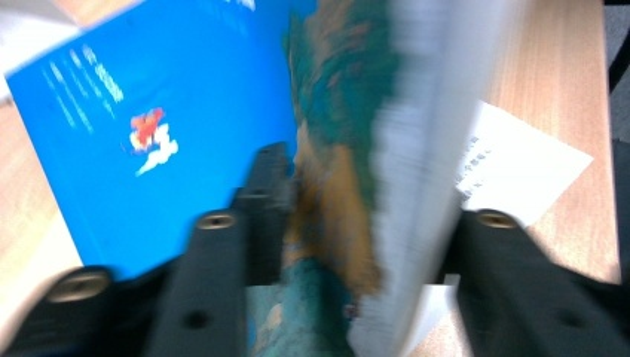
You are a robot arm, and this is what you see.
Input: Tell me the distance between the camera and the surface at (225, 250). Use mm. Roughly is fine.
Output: 66 mm
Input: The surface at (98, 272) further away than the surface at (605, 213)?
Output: no
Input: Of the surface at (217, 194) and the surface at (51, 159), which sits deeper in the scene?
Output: the surface at (51, 159)
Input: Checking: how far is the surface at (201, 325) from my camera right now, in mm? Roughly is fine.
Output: 51 mm
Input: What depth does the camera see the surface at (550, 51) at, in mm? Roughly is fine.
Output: 188 mm
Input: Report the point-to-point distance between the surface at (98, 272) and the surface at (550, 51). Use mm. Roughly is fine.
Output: 239 mm
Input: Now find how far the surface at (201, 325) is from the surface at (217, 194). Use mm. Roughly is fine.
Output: 112 mm
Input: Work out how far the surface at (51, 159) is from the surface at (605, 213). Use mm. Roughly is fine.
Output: 279 mm
